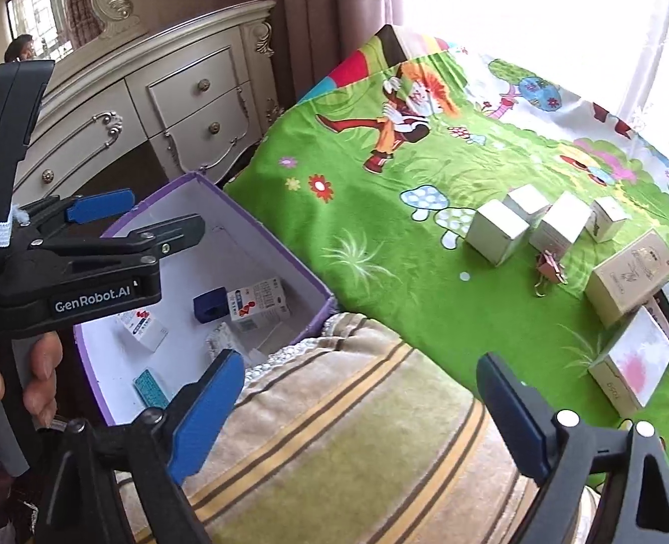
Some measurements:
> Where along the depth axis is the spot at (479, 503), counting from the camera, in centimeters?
About 11 centimeters
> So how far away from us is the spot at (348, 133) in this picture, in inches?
About 15 inches
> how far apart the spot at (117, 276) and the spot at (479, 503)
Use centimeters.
About 19 centimeters
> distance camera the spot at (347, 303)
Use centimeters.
About 26 centimeters
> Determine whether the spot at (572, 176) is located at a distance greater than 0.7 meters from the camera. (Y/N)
N
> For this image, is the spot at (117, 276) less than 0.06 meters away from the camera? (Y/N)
N
